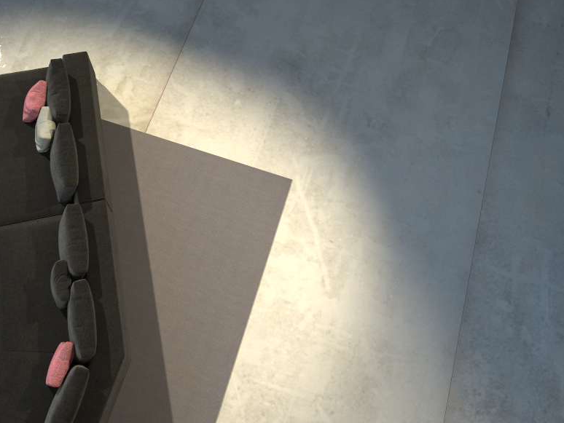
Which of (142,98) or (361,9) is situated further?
(361,9)

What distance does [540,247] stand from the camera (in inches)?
254

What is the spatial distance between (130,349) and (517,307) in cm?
359

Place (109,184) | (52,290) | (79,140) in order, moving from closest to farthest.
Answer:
(52,290)
(79,140)
(109,184)

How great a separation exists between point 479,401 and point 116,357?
3.20 metres

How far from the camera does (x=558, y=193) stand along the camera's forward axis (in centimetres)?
663

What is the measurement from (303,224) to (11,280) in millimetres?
2661

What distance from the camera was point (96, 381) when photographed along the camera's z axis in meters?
5.23

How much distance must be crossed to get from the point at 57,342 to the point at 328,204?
8.99 feet

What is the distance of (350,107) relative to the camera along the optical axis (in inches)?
265

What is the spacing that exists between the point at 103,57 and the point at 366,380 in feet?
13.6

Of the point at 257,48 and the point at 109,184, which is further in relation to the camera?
the point at 257,48

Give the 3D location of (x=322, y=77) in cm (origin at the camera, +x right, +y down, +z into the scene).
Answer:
(44, -145, 680)

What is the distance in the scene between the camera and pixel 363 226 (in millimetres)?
6363

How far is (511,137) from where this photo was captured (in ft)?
22.2

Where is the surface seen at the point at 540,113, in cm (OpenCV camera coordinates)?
(281, -106, 689)

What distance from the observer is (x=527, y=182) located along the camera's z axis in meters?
6.64

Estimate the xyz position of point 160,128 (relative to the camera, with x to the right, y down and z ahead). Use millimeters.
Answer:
(-1242, -848, 6484)

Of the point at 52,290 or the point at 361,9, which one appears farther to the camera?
the point at 361,9

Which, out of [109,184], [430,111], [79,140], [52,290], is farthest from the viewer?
[430,111]

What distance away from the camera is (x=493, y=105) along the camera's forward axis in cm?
687

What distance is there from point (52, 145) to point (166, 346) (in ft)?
6.72

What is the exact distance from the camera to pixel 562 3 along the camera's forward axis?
24.1 ft
